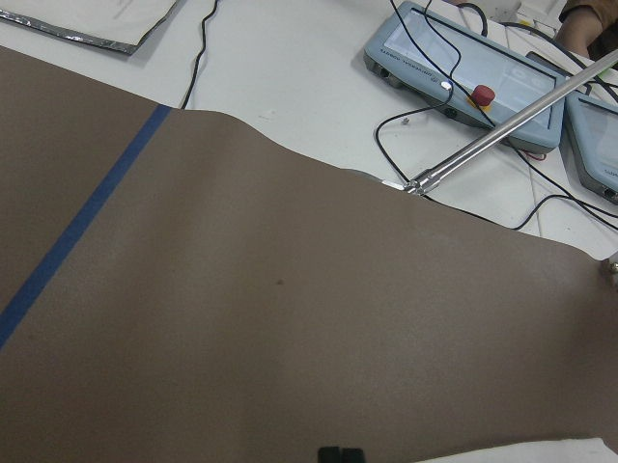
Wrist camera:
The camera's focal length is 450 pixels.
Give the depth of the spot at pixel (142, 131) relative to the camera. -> 31.5 centimeters
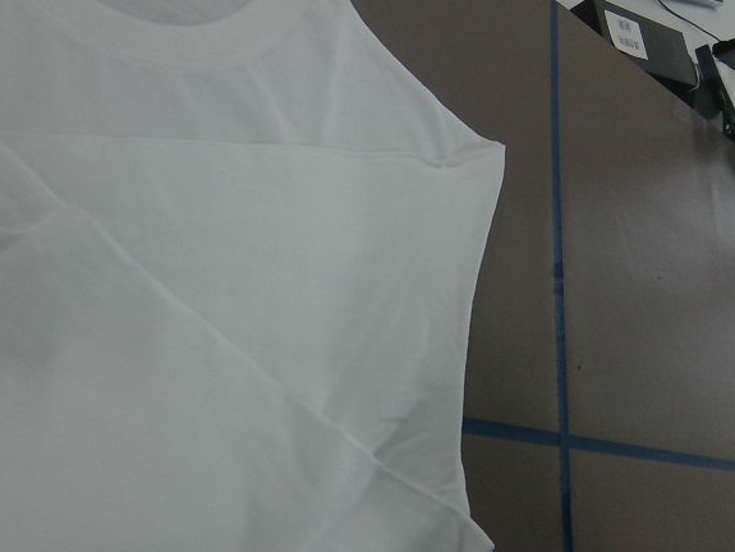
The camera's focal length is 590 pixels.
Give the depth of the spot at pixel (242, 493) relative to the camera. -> 27.6 centimeters
